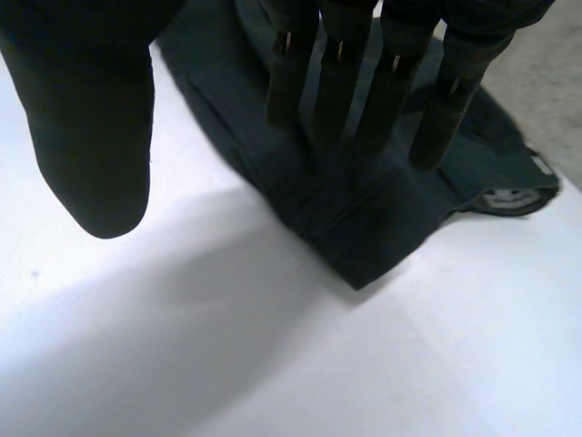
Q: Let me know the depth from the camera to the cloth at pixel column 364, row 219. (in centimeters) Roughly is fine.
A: 23 centimeters
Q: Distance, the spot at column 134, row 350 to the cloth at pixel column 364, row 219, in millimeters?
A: 147 millimeters
